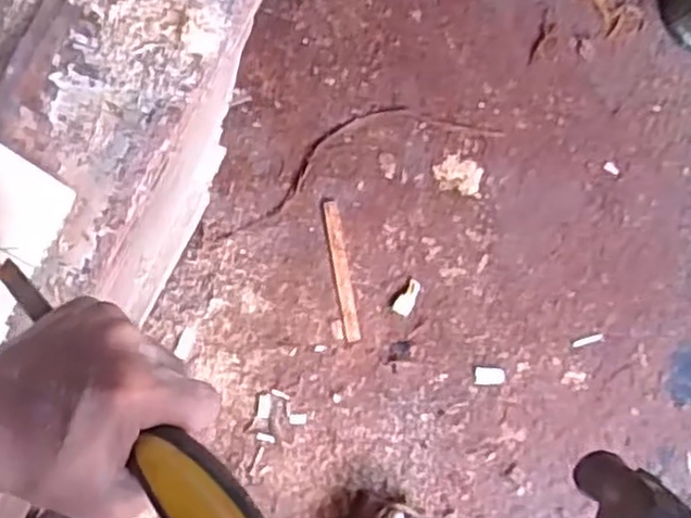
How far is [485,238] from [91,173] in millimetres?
1034

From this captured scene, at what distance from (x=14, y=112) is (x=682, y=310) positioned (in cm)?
132.4

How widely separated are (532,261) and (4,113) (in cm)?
112.1

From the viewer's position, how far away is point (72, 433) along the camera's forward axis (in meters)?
0.288

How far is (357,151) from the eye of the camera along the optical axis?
139.5 centimetres

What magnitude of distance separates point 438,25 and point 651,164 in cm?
46.3

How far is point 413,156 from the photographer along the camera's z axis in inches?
55.62

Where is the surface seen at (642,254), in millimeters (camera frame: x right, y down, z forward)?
(510, -4, 1488)

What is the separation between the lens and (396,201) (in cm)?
139.8

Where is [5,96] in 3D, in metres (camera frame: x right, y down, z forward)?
(-0.215, -0.104, 0.455)

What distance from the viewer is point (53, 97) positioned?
1.515ft

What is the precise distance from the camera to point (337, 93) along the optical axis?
4.582 ft

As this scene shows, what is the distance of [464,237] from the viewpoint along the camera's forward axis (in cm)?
141.2

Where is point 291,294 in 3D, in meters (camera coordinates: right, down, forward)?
(-0.100, 0.063, 1.320)

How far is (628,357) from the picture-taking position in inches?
57.14

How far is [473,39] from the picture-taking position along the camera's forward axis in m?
1.488
